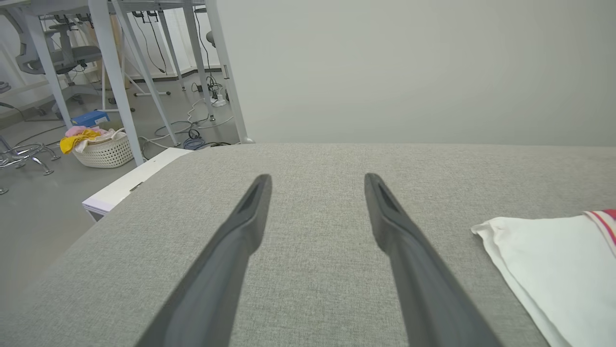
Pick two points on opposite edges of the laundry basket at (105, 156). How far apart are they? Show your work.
Physical span ~ 12.4 cm
Edges: (99, 143), (110, 167)
Apparent span = sqrt((110 - 99)**2 + (167 - 143)**2) = 26 px
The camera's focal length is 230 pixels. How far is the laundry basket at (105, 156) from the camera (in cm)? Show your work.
Distance from the camera = focal length * physical span / apparent span = 230 * 12.4 / 26 = 109.7 cm
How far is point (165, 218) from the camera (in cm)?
28.6
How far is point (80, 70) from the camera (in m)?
2.215
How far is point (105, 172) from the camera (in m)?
1.139
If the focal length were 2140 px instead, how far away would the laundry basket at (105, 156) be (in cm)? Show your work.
Distance from the camera = focal length * physical span / apparent span = 2140 * 12.4 / 26 = 1020.6 cm
